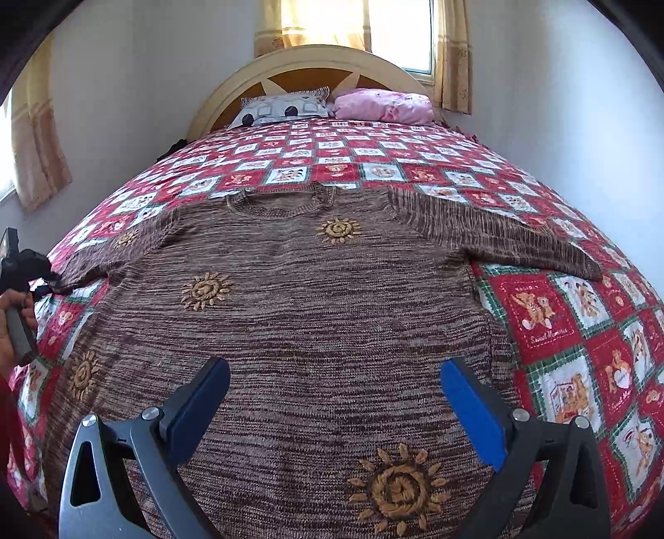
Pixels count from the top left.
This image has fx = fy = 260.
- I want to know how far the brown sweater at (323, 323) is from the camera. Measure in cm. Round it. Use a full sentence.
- The brown sweater at (323, 323) is at a depth of 19 centimetres.
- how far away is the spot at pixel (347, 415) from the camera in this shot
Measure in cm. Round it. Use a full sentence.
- In this image, the depth of the spot at pixel (347, 415) is roughly 14 centimetres.
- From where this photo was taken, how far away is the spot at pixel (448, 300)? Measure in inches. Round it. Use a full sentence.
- The spot at pixel (448, 300) lies at roughly 7 inches from the camera.
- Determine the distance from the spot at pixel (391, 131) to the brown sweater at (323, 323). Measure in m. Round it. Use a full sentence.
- Taking depth into account, the spot at pixel (391, 131) and the brown sweater at (323, 323) are 1.04 metres apart.
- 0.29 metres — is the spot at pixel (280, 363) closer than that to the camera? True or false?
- true
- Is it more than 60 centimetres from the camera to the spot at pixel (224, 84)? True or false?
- true
